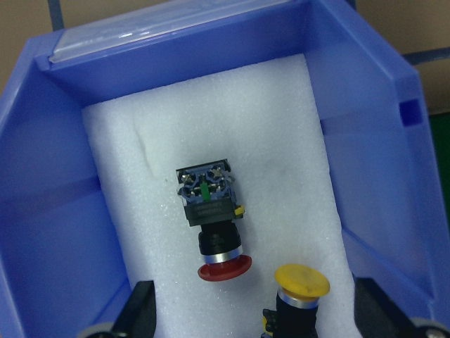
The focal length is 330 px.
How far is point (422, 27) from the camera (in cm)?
26.5
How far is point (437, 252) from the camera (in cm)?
13.8
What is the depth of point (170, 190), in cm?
24.9
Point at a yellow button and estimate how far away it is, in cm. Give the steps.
Position in the image: (302, 281)
Edges: (276, 281), (328, 281)
Apparent span = 328 - 276 = 52 px
True span: about 3.7 cm
Depth = focal length * true span / apparent span = 330 * 3.7 / 52 = 23.5 cm
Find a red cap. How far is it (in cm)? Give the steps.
Position in the image: (230, 269)
Edges: (200, 276), (251, 263)
Apparent span = sqrt((251 - 200)^2 + (276 - 263)^2) = 53 px
True span: about 3.6 cm
Depth = focal length * true span / apparent span = 330 * 3.6 / 53 = 22.4 cm
